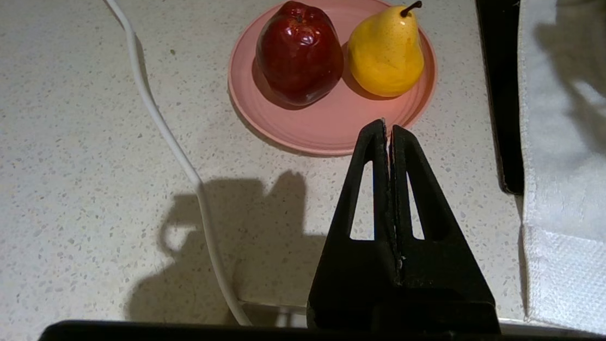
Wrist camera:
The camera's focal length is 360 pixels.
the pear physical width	6.6 centimetres.
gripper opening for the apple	7.0 centimetres.
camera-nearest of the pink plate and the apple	The apple.
